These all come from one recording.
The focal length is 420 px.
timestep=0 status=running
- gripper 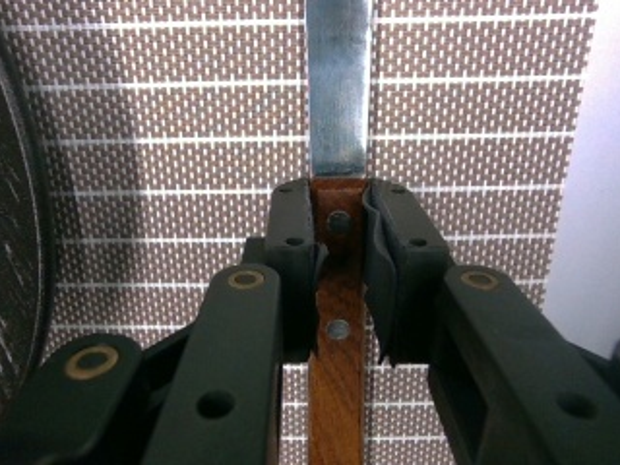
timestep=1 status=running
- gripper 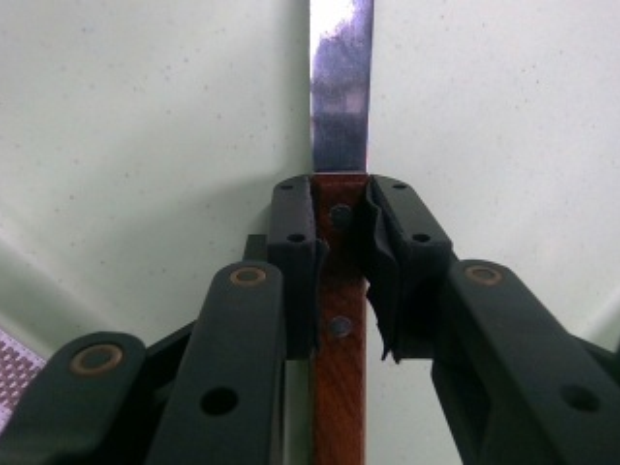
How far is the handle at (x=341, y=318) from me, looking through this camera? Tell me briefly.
Looks like 10.0 centimeters.
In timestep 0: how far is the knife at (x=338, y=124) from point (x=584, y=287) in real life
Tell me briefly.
Approximately 8.0 centimeters.
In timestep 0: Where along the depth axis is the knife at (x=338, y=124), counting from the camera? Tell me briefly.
I'd say 9.8 centimeters.
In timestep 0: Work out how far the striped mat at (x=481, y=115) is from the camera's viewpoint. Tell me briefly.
Estimated at 9.8 centimeters.
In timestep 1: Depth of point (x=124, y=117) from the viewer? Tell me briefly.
Roughly 9.0 centimeters from the viewpoint.
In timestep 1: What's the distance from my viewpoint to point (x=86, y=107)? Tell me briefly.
I'd say 8.7 centimeters.
